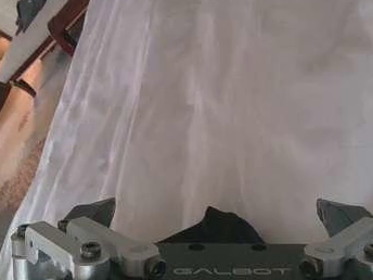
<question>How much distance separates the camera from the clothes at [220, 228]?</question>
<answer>Somewhere near 13.8 in.</answer>
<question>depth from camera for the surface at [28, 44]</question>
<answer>Roughly 133.9 in from the viewpoint.</answer>
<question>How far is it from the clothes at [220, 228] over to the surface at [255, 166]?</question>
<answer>approx 2.4 in</answer>
